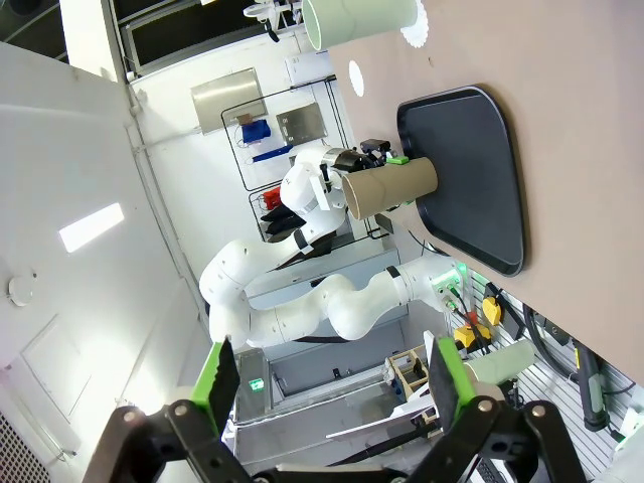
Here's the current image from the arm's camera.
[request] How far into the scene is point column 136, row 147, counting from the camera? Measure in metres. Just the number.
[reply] 4.2
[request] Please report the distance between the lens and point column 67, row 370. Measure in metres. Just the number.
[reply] 2.1
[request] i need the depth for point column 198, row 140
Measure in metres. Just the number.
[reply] 4.3
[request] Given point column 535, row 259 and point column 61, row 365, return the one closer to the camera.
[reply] point column 535, row 259
